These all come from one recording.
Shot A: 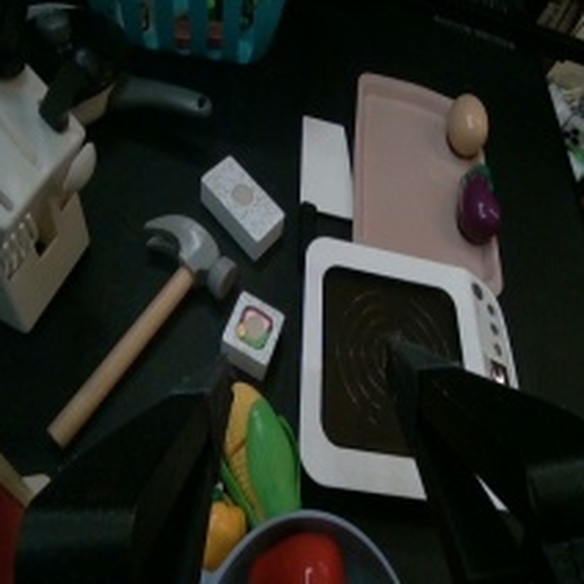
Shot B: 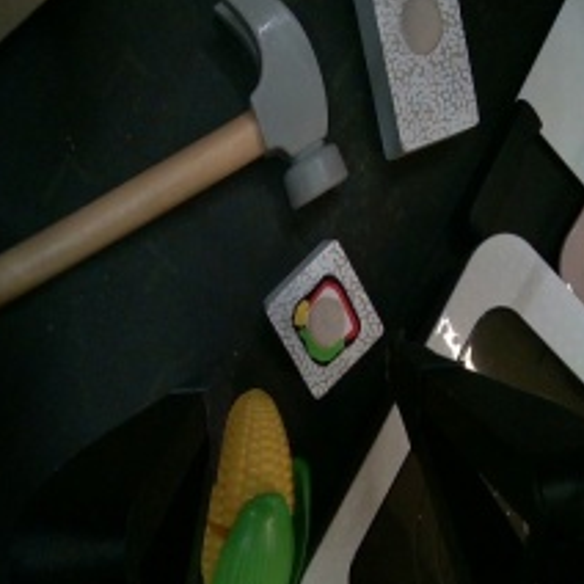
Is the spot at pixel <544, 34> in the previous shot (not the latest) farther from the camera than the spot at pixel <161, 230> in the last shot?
yes
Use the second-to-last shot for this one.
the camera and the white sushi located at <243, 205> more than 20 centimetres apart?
yes
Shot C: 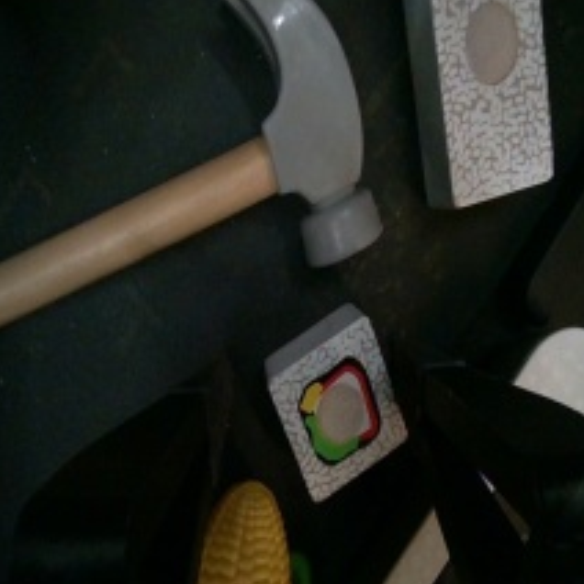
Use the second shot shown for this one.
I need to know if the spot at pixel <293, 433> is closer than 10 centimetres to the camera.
no
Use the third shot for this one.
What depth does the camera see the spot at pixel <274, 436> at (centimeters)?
around 16.1 centimetres
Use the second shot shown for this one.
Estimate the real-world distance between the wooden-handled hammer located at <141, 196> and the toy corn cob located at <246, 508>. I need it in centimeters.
around 9.9 centimetres
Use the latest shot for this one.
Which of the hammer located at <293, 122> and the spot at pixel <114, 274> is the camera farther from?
the spot at pixel <114, 274>
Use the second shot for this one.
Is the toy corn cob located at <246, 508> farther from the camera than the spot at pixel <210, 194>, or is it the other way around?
the spot at pixel <210, 194>
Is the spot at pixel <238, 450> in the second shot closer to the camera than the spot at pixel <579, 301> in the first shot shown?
yes
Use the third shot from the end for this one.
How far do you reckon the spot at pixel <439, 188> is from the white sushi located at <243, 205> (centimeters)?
around 21.4 centimetres
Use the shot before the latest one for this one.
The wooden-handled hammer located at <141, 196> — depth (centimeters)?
around 17.3 centimetres
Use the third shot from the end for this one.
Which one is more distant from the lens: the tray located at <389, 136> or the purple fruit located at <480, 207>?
the tray
